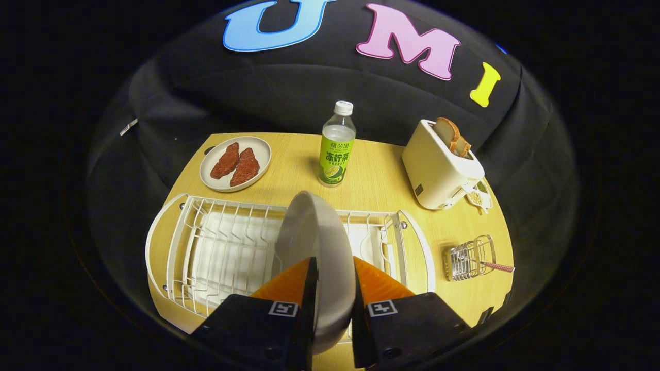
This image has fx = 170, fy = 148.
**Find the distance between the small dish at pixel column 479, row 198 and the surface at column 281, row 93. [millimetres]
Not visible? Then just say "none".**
Approximately 716 mm.

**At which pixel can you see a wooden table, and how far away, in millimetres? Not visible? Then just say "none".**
column 382, row 186, 394 mm

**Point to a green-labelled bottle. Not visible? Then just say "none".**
column 336, row 147

